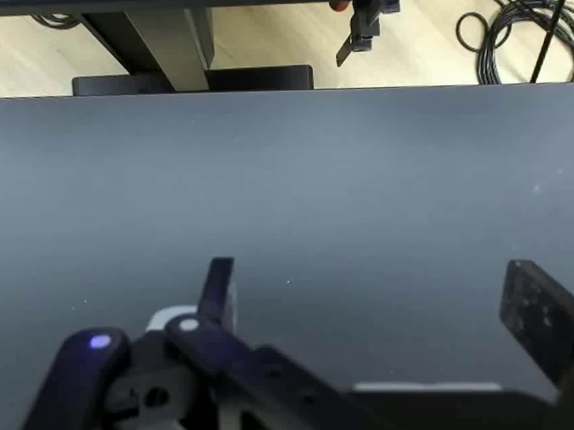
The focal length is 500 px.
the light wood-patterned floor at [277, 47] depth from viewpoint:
1.278 m
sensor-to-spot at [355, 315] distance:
0.570 m
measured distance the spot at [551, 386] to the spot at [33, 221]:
0.619 m
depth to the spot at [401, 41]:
1.307 m
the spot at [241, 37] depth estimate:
1.270 m
